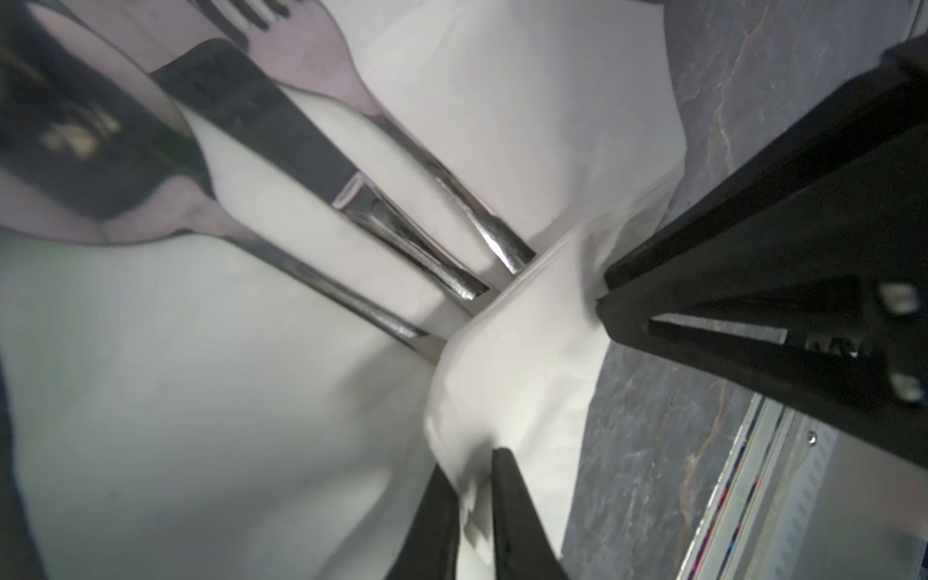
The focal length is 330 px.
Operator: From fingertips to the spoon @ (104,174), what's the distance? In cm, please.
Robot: 10.4
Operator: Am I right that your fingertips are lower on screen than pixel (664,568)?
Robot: no
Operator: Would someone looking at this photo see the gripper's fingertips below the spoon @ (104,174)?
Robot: yes
